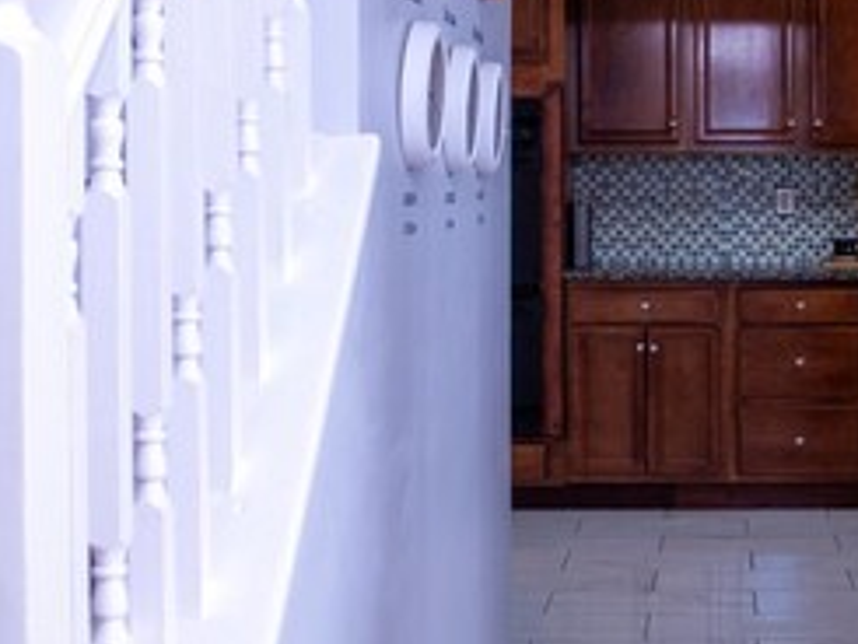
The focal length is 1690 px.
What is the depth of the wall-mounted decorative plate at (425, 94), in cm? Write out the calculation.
Edge pixels: (425, 20), (417, 169)
Actual span ≈ 22.7 cm
Apparent span = √((425 − 417)² + (169 − 20)²) = 149 px
Distance = focal length × actual span ÷ apparent span = 1690 × 22.7 ÷ 149 = 257.5 cm
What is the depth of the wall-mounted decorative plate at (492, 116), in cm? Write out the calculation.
Edge pixels: (492, 60), (488, 173)
Actual span ≈ 22.0 cm
Apparent span = √((492 − 488)² + (173 − 60)²) = 113 px
Distance = focal length × actual span ÷ apparent span = 1690 × 22.0 ÷ 113 = 329.0 cm
